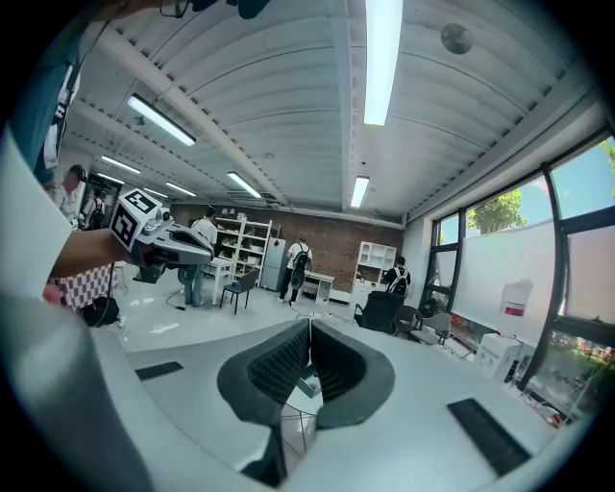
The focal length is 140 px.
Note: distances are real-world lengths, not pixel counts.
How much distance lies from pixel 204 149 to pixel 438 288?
6.140 metres

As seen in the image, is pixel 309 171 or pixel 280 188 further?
pixel 280 188

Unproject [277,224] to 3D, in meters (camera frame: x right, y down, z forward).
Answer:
(-1.263, -0.922, 5.367)

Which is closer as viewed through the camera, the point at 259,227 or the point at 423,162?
the point at 423,162

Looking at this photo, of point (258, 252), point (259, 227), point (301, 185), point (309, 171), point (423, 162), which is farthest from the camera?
point (259, 227)

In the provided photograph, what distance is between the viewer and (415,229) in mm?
3600

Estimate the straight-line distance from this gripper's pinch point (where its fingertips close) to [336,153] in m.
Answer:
2.838

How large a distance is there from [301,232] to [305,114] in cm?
379.6

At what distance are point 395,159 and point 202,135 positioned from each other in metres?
3.629

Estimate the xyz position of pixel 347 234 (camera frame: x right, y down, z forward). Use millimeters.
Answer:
(1240, -462, 4779)

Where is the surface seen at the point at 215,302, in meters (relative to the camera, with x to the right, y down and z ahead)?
(-1.907, 1.078, 2.516)

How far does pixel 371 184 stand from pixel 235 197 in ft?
15.825

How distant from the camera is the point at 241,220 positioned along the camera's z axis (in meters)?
4.893

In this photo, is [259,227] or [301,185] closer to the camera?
[301,185]

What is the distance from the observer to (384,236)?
4.503 meters

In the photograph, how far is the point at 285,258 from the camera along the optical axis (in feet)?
15.615

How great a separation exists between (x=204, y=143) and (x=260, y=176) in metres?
1.568

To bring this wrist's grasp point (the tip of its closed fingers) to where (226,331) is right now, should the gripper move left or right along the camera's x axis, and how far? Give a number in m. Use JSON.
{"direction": "left", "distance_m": 1.262}

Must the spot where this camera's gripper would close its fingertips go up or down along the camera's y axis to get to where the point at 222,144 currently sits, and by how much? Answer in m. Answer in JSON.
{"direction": "up", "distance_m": 1.997}

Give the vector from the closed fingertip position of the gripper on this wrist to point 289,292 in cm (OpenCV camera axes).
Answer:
(-64.1, 131.5, 426.6)

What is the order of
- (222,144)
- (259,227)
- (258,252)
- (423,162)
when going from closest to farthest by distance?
1. (423,162)
2. (222,144)
3. (258,252)
4. (259,227)

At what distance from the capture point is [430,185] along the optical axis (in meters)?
2.347

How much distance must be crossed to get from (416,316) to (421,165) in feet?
9.206

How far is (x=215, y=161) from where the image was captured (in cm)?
299.2

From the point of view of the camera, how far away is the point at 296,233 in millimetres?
5178

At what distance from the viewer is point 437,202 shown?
8.015ft

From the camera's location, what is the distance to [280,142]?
7.300 feet
